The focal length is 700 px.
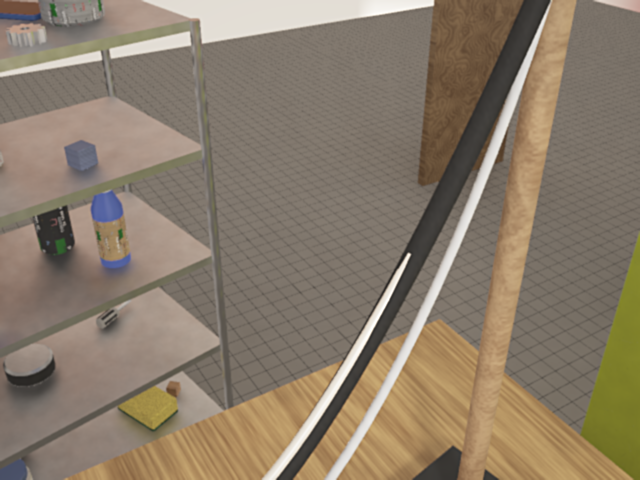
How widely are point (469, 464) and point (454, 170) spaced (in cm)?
25.8

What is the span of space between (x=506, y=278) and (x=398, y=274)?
0.338ft

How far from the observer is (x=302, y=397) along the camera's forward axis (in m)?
0.65

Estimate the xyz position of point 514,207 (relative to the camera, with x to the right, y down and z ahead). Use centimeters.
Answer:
(10.6, -1.8, 38.1)

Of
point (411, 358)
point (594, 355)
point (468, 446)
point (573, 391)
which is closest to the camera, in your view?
point (468, 446)

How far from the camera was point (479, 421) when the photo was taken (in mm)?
468

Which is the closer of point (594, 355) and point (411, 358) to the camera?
point (411, 358)

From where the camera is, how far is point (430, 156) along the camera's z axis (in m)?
2.75

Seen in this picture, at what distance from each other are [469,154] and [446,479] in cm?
33.0

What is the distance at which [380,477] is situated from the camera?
0.58 meters

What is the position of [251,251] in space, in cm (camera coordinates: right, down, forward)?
(-23.6, 4.0, 240.0)

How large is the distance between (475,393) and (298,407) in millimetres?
225

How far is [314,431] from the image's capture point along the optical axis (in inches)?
13.01

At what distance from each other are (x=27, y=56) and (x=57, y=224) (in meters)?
0.39

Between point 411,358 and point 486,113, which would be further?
point 411,358

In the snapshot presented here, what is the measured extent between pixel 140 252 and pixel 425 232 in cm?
98.7

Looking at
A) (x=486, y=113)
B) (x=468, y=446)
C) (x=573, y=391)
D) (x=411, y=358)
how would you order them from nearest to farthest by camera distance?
(x=486, y=113) → (x=468, y=446) → (x=411, y=358) → (x=573, y=391)

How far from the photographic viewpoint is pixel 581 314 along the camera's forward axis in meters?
2.11

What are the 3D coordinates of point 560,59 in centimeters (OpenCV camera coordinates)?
(11.6, -8.7, 33.6)

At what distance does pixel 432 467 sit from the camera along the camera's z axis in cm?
56.6

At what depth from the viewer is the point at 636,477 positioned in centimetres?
105.1

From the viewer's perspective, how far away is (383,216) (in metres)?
2.60
